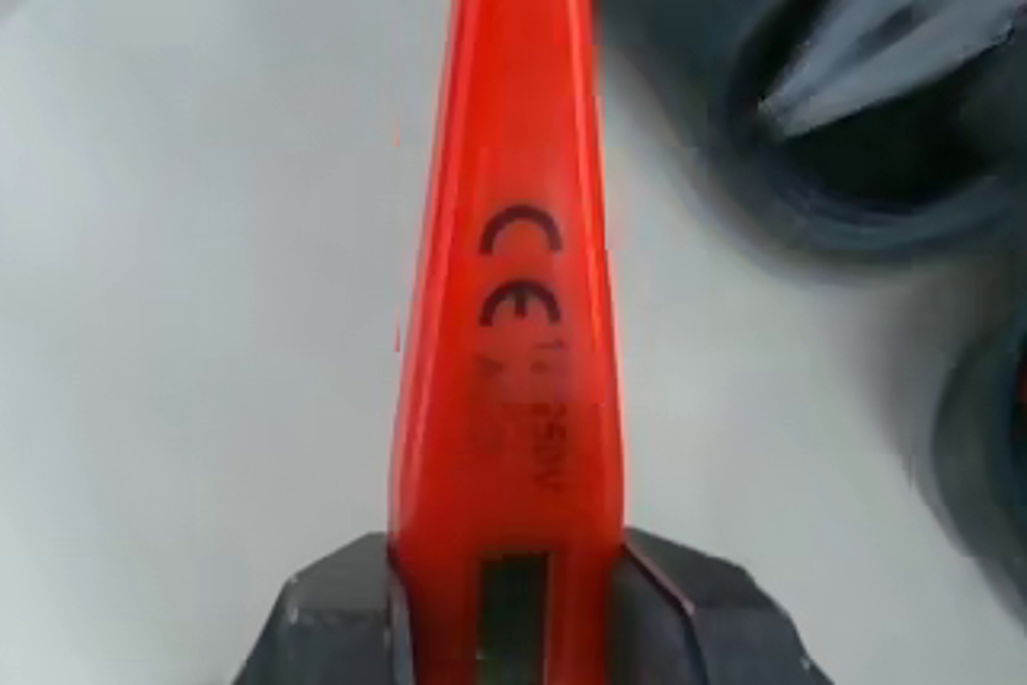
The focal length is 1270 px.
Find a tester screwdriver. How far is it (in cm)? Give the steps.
Location: (503, 379)
Edge pixels: (395, 438), (619, 438)
Size in pixels = 619 − 395 = 224 px
Real size ≈ 1.6 cm
Distance from the camera = focal length × real size / size in pixels = 1270 × 1.6 / 224 = 9.1 cm
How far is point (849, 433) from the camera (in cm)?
21.0
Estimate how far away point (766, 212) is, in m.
0.192
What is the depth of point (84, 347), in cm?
22.2
